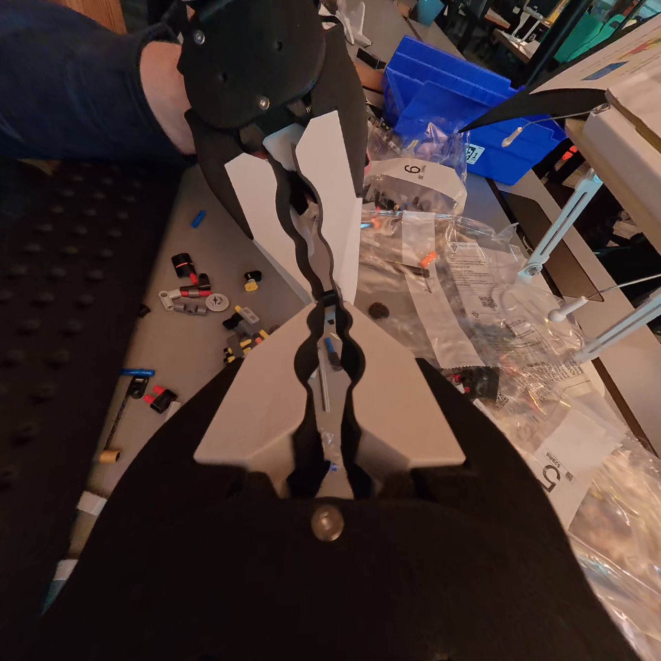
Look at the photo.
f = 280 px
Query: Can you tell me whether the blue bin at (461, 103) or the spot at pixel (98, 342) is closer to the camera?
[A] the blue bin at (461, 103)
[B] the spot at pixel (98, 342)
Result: B
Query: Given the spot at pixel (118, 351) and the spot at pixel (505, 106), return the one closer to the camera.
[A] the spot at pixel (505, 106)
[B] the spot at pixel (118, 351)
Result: B
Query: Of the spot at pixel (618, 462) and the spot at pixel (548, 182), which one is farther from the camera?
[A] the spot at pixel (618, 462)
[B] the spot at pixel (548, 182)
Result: B
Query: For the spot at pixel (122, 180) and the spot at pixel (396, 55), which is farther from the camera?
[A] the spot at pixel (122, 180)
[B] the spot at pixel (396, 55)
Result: B
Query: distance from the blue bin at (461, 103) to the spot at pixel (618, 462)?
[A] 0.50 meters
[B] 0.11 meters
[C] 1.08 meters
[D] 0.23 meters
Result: A
